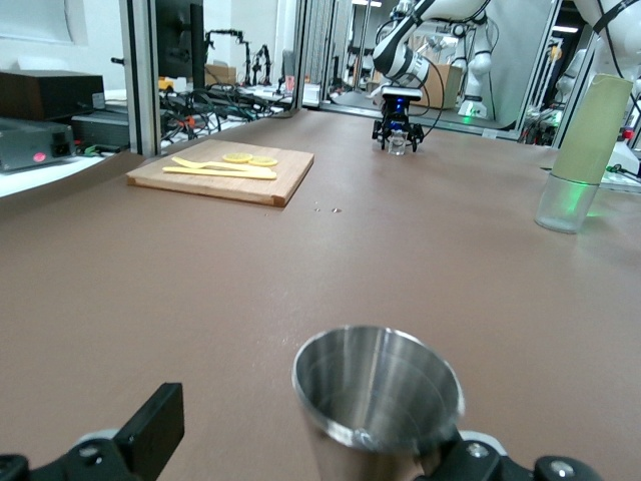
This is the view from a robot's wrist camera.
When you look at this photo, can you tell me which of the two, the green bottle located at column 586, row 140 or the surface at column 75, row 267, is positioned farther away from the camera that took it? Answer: the green bottle located at column 586, row 140
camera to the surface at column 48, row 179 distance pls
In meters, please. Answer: about 0.557 m
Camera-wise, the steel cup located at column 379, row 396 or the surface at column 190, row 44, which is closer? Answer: the steel cup located at column 379, row 396
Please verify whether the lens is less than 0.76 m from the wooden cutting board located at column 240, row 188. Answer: yes
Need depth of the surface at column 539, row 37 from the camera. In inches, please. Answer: about 88.2 in
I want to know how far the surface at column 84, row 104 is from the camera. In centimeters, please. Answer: about 74.4 cm
